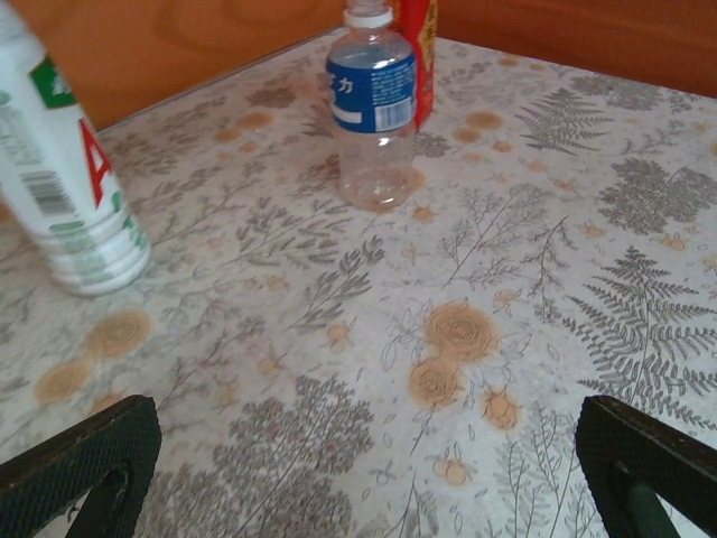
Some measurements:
depth from camera for the surface at (638,433)
7.5 centimeters.

Tell me which of the surface at (348,216) and the surface at (120,481) sits nearer to the lens.
The surface at (120,481).

Give me the range from the camera to the surface at (156,145).
45.2 centimeters.

Roughly how far is the surface at (169,445) from the surface at (247,170) in the actual scene?
26.1 centimeters.

